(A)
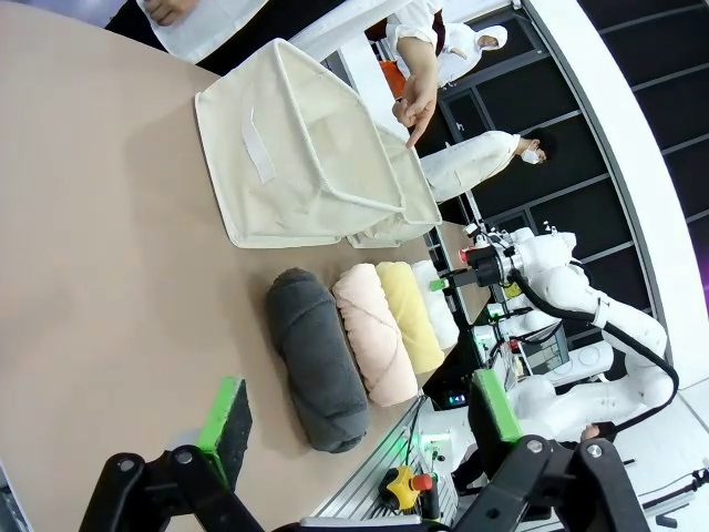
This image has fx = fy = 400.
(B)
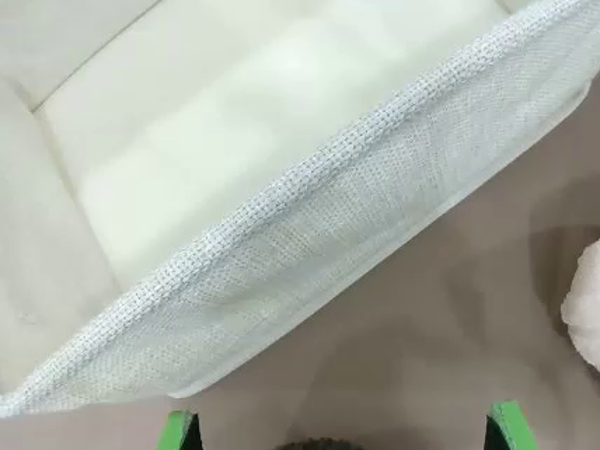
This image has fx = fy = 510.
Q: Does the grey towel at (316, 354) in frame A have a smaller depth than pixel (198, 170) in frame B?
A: no
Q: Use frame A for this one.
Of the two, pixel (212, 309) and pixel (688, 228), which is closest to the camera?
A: pixel (212, 309)
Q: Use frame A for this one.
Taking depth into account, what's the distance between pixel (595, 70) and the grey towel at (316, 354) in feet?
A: 16.2
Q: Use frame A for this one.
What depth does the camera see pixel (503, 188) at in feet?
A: 14.7
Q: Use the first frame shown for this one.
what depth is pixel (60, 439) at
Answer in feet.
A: 0.7
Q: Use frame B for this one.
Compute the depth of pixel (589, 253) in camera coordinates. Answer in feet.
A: 0.6
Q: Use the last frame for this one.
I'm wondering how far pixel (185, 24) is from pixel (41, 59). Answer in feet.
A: 0.3
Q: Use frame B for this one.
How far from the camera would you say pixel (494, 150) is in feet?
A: 0.6
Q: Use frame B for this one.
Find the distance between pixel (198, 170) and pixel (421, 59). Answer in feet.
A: 0.4
